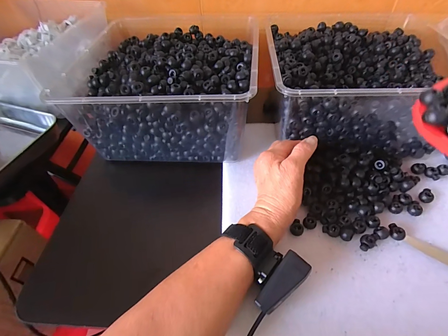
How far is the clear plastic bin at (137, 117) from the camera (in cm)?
45.9
